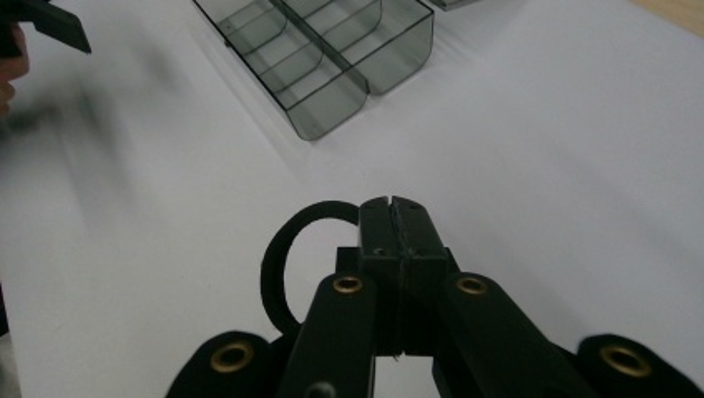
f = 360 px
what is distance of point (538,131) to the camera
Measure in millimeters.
It's 239 mm away.
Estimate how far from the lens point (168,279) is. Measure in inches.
About 9.6 in.
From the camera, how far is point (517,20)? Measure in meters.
It's roughly 0.284 m from the lens.
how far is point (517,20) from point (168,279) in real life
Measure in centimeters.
Around 32.4 cm.
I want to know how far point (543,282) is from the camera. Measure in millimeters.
I'd estimate 200 mm.
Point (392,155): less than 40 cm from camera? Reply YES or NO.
YES.
